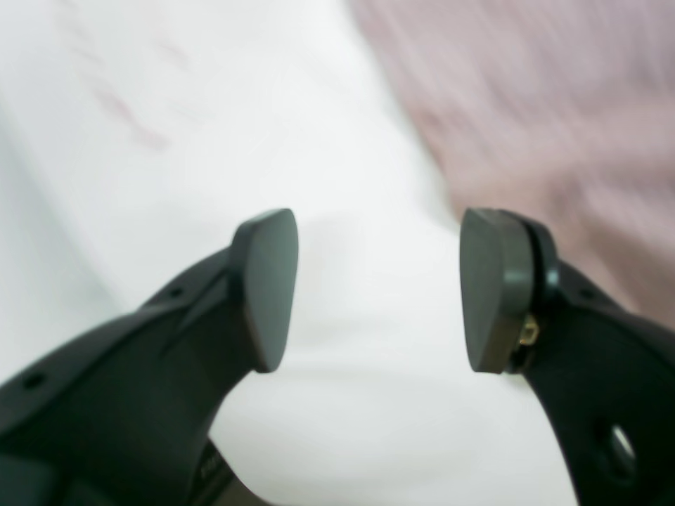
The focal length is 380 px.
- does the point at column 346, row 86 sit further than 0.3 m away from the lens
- no
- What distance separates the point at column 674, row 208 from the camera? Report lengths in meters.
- Roughly 0.138 m.
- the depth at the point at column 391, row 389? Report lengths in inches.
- 10.4 in, roughly.
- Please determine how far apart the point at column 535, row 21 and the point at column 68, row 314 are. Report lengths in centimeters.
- The distance is about 58.4 cm.
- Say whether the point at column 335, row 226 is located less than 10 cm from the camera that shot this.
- no
